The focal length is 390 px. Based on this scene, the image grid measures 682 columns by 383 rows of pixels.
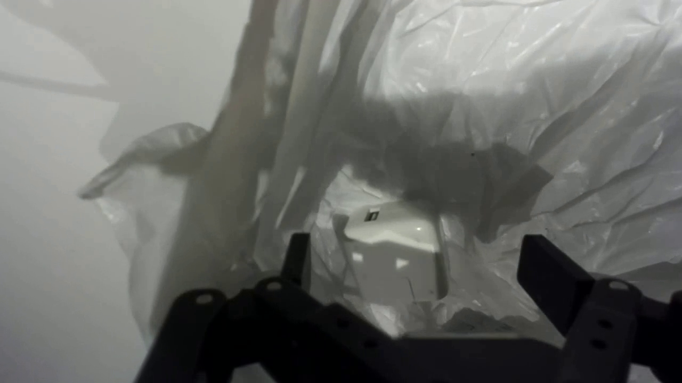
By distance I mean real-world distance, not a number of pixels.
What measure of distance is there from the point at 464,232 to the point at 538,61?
0.277ft

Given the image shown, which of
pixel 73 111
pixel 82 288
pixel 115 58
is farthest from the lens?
pixel 82 288

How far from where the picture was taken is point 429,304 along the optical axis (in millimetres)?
218

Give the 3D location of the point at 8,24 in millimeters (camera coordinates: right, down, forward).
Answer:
(-187, -95, 220)

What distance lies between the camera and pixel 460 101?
0.171m

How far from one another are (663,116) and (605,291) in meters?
0.091

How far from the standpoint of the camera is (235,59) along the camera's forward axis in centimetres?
19.4

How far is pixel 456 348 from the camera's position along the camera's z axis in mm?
93

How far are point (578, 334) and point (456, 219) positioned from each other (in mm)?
108

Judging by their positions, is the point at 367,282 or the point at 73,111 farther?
the point at 73,111

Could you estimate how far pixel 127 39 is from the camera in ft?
0.673

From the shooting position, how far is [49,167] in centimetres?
25.8

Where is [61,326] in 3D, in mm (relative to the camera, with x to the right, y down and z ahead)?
(-243, 115, 337)

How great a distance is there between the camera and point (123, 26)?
0.665 ft

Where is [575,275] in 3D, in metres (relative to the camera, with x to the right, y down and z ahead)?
(0.075, 0.026, 0.126)

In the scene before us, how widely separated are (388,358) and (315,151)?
126mm

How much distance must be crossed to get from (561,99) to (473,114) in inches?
1.37

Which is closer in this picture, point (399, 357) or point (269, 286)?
point (399, 357)

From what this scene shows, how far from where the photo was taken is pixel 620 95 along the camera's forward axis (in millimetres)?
158

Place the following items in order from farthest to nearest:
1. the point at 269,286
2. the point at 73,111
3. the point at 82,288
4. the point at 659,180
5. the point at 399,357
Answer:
the point at 82,288 → the point at 73,111 → the point at 659,180 → the point at 269,286 → the point at 399,357

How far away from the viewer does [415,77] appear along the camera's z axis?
167 millimetres

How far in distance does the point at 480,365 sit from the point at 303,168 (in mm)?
130
